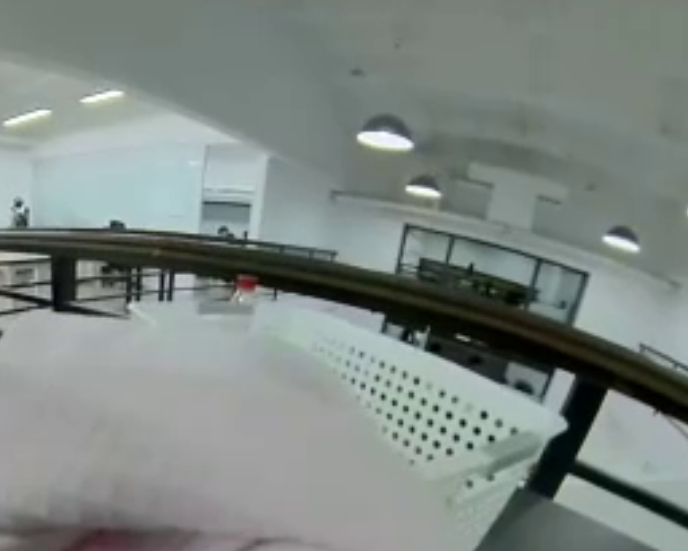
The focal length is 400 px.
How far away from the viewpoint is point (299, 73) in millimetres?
4828

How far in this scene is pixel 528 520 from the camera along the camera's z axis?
56.5cm

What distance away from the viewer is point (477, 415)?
1.242 feet

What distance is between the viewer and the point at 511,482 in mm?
311

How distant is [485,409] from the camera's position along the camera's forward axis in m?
0.376

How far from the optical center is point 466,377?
403 mm

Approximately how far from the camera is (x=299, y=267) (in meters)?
0.889

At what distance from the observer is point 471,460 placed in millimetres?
223

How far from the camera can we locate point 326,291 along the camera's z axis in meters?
0.875
